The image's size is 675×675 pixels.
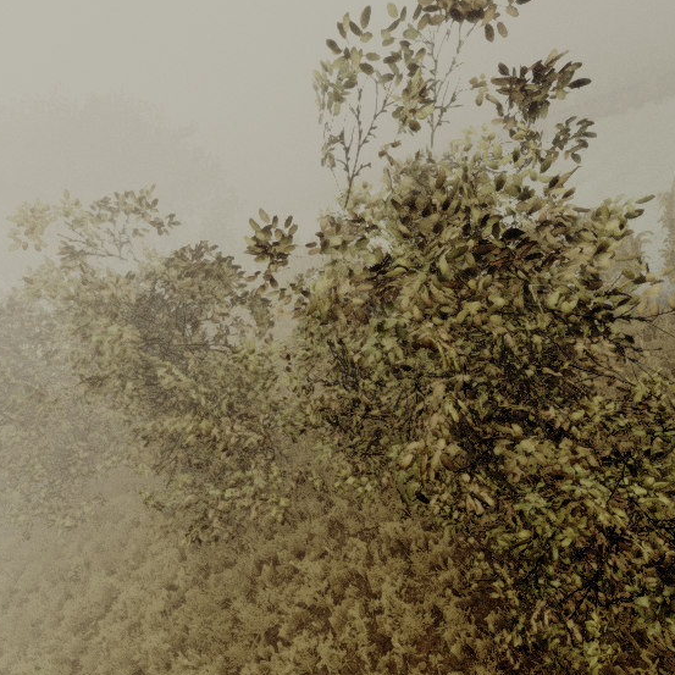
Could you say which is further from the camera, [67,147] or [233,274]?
[67,147]

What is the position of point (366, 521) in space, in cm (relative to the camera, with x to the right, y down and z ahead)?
(57, 360, 775)

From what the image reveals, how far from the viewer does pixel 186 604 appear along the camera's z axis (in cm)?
771

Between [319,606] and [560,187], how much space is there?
7234mm

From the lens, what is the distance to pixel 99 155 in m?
24.5

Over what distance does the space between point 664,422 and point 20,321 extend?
1178 centimetres

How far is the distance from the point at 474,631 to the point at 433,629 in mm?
681

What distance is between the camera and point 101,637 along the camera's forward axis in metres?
7.51

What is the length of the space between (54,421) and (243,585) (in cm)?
606

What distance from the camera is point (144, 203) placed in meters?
5.64

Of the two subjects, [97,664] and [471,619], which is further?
[97,664]

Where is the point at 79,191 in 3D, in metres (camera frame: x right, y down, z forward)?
(-17.03, -9.71, 25.43)

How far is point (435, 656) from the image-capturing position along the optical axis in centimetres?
579

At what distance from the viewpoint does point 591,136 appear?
14.3 feet

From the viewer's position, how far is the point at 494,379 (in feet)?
15.1

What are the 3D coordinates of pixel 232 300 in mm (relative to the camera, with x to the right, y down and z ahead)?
(-1763, -622, 6526)

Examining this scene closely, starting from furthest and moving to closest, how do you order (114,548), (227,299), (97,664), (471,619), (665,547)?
(227,299)
(114,548)
(97,664)
(471,619)
(665,547)

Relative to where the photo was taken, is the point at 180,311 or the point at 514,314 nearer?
the point at 514,314

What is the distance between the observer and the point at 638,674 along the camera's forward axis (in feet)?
16.0

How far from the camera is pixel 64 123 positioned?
24.6 metres

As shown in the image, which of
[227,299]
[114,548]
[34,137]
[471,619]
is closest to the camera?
[471,619]

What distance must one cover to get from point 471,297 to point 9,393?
1085 centimetres
